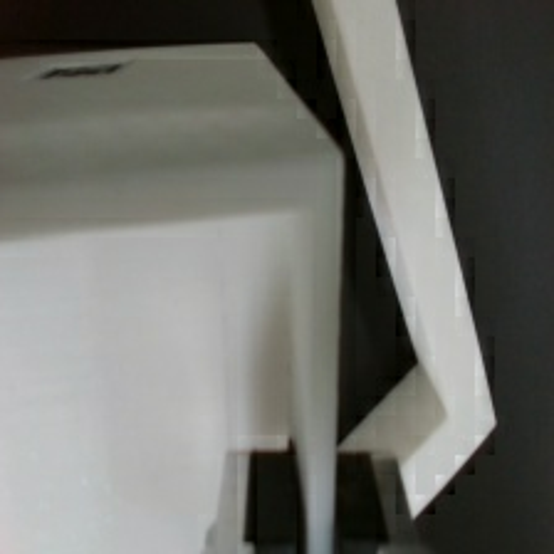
Q1. How much further from the lens than the point at (451, 372) is the point at (503, 520)?
Options: 64 millimetres | 40 millimetres | 103 millimetres | 25 millimetres
A1. 64 millimetres

Q2. Give the 3D distance separating the point at (503, 520) and the point at (463, 305).
Options: 61 millimetres | 120 millimetres | 31 millimetres | 237 millimetres
A2. 120 millimetres

Q3. I need to know if the point at (463, 305) is closer than 270 millimetres to the camera.
Options: Yes | No
A3. Yes

Q4. am i right that the point at (476, 28) is further from camera than the point at (369, 35)
Options: No | Yes
A4. Yes

